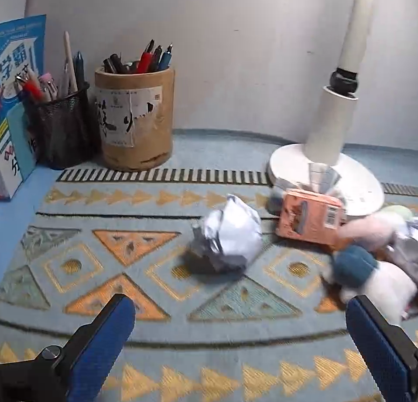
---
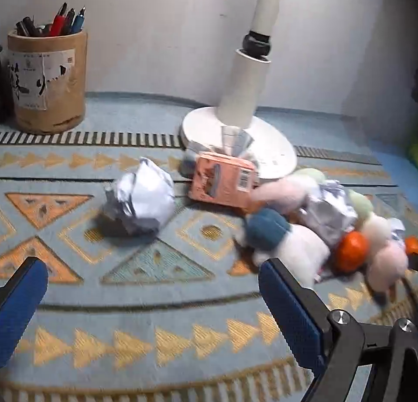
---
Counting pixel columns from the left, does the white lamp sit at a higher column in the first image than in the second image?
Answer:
Yes
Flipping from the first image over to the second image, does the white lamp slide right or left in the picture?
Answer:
Left
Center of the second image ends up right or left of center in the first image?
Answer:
Right
